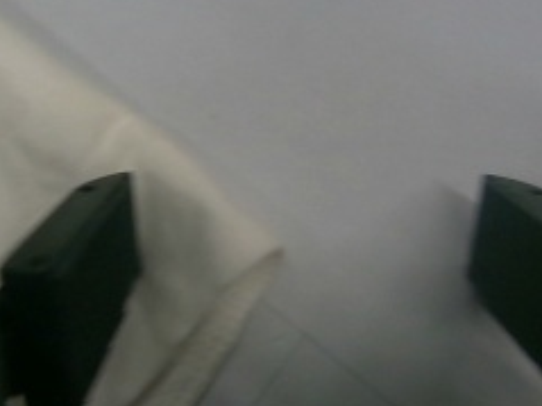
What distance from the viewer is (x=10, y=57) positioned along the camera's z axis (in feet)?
0.36

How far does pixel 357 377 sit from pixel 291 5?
8.2cm

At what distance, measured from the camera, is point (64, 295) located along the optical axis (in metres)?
0.06

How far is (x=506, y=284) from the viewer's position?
8.2cm

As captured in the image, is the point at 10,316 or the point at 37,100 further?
the point at 37,100

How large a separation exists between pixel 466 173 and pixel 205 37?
0.215 ft

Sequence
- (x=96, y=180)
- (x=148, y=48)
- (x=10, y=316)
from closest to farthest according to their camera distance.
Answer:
(x=10, y=316) < (x=96, y=180) < (x=148, y=48)

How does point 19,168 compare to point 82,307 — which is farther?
point 19,168

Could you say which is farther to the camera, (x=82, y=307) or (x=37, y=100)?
(x=37, y=100)

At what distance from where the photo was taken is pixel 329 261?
105 mm

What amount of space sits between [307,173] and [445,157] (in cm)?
3.1

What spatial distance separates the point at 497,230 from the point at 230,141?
0.181 feet

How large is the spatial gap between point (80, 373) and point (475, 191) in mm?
85

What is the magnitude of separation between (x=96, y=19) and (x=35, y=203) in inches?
1.74

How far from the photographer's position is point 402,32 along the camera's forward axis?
0.11 meters

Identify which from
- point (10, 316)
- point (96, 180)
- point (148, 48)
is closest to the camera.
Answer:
point (10, 316)

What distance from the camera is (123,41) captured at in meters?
0.11

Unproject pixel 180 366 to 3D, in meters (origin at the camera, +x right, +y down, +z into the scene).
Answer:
(-0.018, 0.033, 0.099)

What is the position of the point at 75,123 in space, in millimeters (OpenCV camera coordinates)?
(-43, -18, 107)

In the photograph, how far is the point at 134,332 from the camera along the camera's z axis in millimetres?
101

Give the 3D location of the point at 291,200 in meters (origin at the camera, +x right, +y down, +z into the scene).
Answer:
(0.004, -0.001, 0.106)

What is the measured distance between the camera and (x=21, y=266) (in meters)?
0.06

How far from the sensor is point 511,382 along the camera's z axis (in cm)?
10.2
